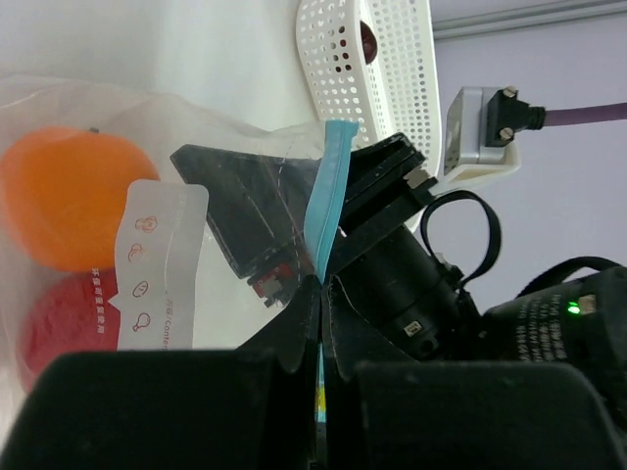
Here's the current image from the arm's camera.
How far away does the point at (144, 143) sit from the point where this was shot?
~263 millimetres
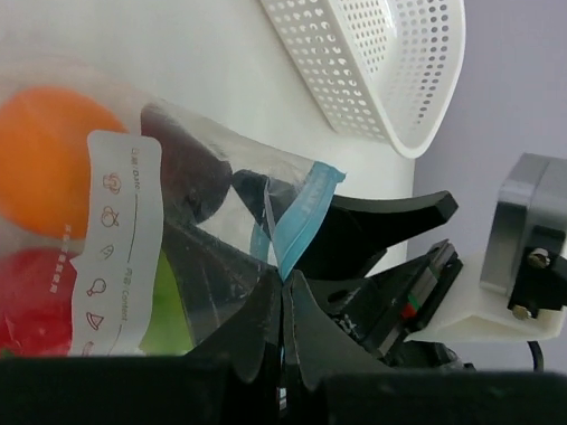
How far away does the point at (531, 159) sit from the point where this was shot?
~152 millimetres
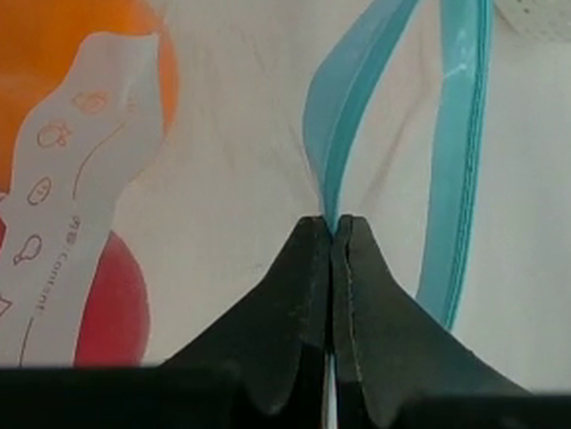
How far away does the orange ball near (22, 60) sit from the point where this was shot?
~217 millimetres
